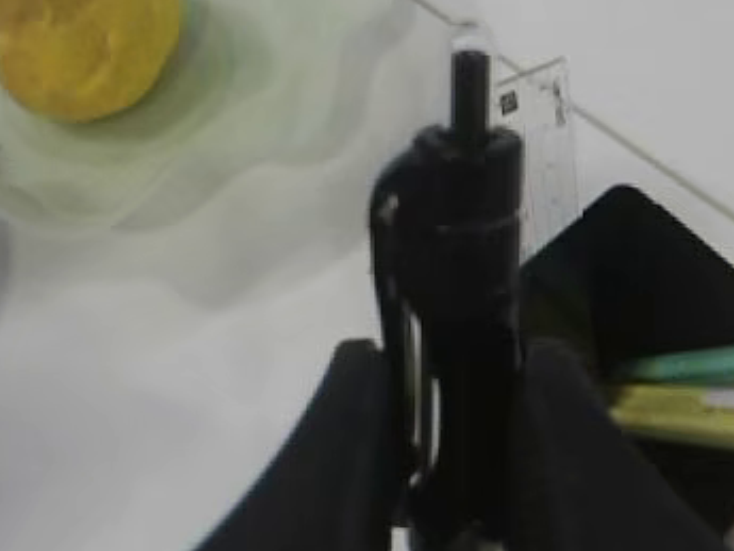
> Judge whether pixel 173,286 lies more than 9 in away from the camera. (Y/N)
Y.
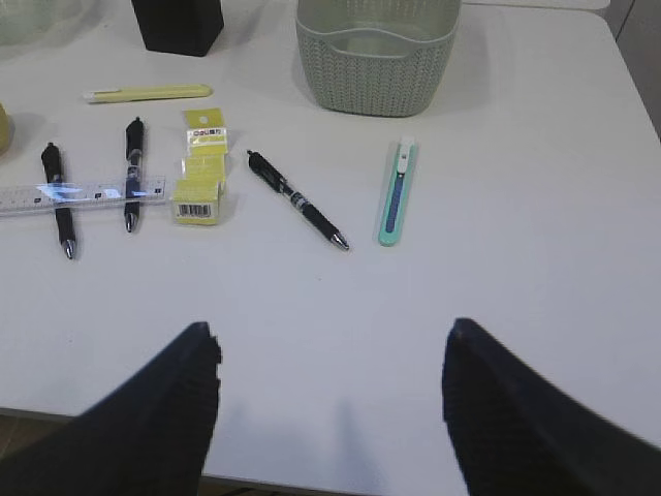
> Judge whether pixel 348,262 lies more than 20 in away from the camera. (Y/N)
N.
